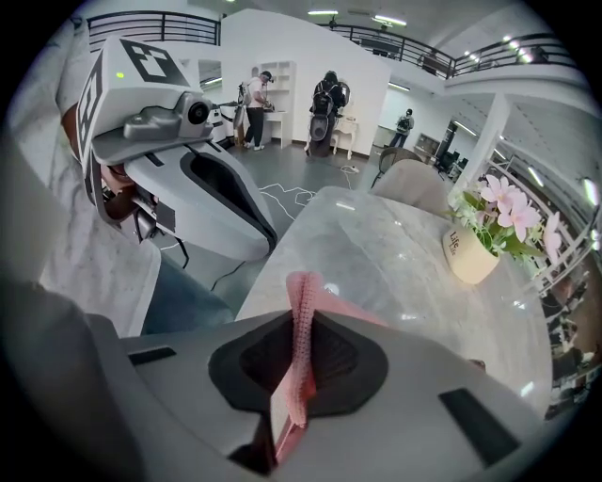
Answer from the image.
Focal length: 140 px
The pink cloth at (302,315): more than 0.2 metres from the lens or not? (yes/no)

No.

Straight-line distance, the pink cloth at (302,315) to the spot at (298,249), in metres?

0.123 metres.

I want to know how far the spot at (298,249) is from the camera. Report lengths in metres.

0.208 metres.

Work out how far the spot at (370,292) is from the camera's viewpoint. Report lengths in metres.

0.170 metres.

